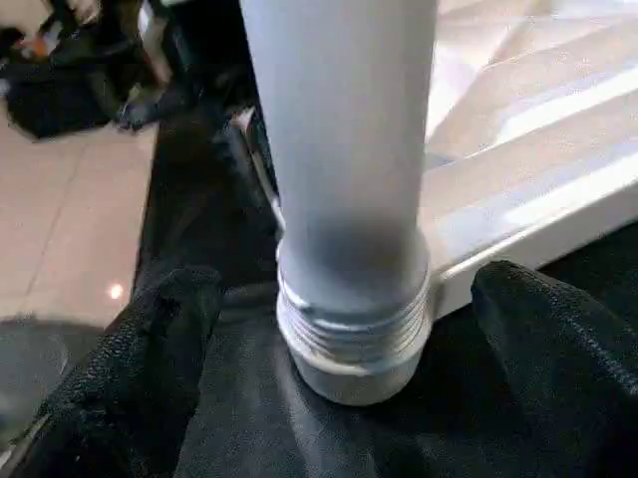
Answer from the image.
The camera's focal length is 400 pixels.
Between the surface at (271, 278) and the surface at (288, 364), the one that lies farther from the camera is the surface at (271, 278).
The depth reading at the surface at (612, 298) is 213 millimetres.
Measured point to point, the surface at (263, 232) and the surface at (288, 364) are 93 millimetres apart.
